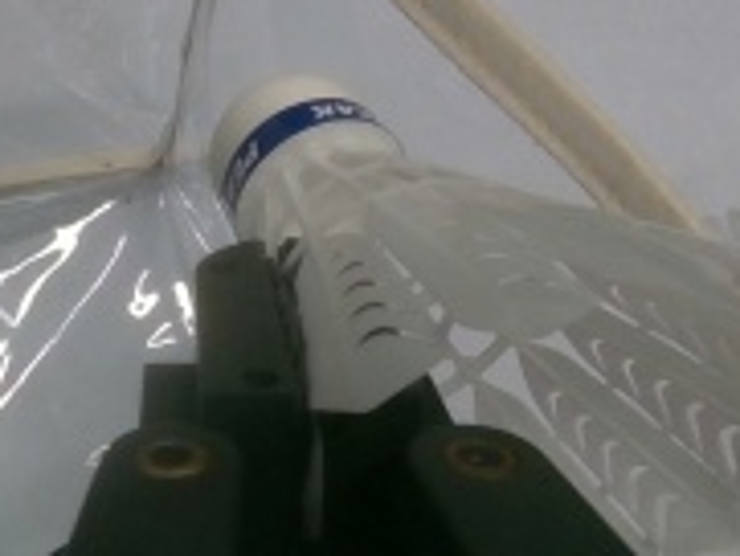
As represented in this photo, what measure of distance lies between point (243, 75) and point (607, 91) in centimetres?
19.5

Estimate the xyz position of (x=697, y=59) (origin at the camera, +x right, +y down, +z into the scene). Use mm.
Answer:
(167, -115, 507)

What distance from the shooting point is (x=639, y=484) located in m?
0.122

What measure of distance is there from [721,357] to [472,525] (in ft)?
0.176

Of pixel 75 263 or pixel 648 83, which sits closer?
pixel 75 263

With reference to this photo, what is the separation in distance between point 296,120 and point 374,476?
0.083 metres

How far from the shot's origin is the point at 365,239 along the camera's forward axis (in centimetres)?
11.1

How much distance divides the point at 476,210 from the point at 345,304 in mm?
28

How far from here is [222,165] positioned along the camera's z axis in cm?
16.0

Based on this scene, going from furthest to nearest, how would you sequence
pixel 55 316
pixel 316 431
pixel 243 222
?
1. pixel 55 316
2. pixel 243 222
3. pixel 316 431

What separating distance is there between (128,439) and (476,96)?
37.1 cm

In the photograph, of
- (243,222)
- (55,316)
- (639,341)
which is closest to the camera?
(639,341)

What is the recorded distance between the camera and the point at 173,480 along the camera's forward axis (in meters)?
0.068

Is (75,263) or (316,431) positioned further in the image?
(75,263)

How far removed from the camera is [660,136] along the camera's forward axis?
0.475 m

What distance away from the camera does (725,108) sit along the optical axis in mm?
505

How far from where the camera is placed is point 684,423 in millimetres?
115

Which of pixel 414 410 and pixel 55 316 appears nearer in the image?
pixel 414 410

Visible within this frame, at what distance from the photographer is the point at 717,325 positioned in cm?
10.8

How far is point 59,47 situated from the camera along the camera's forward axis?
0.329m

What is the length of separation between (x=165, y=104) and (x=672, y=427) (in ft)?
0.888

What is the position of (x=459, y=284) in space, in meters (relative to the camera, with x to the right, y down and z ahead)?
(0.009, 0.001, 0.103)

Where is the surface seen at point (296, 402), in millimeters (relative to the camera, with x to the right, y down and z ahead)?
(-7, 11, 82)
